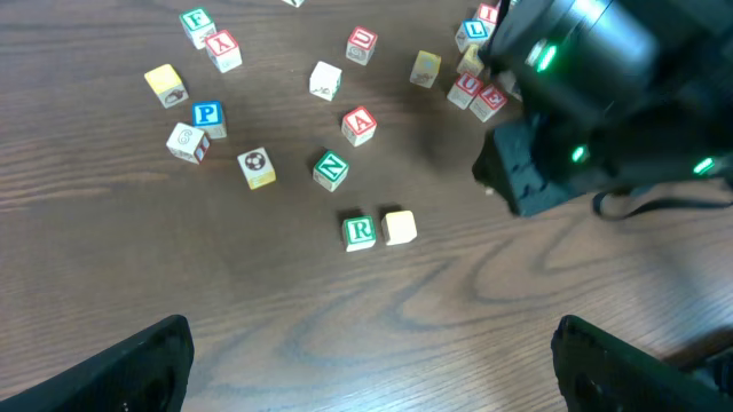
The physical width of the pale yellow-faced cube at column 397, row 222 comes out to 3.6 cm.
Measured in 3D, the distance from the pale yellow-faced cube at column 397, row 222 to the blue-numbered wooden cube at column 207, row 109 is 24.1 cm.
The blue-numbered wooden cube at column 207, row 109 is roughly 3.1 cm across.
